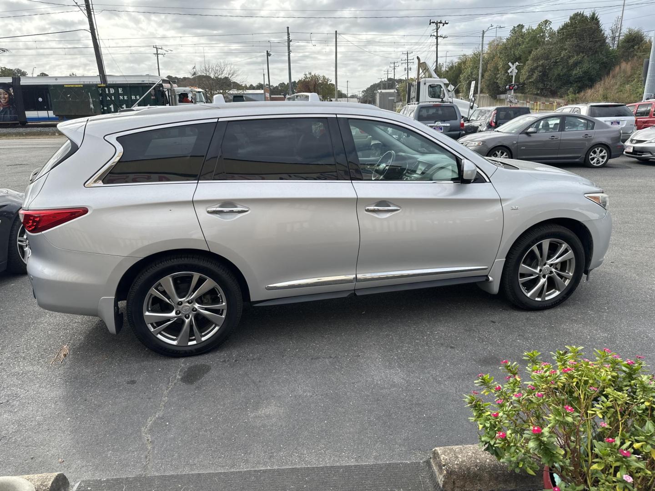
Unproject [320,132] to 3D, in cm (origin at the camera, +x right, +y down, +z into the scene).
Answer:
(-5, -87, 376)

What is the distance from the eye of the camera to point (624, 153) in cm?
1451

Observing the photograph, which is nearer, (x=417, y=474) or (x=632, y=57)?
(x=417, y=474)

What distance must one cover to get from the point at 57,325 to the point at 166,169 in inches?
77.1

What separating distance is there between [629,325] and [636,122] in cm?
1861

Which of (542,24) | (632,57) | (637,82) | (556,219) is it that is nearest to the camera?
(556,219)

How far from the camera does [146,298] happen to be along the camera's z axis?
3.48m

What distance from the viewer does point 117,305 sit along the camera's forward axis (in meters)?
3.46

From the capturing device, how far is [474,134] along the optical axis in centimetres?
1339

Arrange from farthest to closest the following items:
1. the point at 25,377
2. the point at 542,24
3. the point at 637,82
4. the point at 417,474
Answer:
the point at 542,24
the point at 637,82
the point at 25,377
the point at 417,474

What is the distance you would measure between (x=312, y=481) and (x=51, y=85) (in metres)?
36.0

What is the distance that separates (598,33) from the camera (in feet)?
170

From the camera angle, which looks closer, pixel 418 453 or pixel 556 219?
pixel 418 453

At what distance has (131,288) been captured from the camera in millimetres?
3445

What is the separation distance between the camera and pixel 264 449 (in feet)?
8.75

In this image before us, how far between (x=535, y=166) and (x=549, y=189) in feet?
2.19

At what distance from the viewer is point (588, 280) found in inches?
197

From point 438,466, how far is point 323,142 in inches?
94.4

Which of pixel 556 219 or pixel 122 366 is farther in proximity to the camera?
pixel 556 219

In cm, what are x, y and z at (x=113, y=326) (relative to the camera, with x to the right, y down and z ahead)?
(-154, 58, 351)

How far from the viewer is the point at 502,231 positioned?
4004 millimetres

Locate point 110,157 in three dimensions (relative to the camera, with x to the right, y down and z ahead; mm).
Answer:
(-1504, -607, 3385)

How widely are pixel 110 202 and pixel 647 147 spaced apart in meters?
15.0
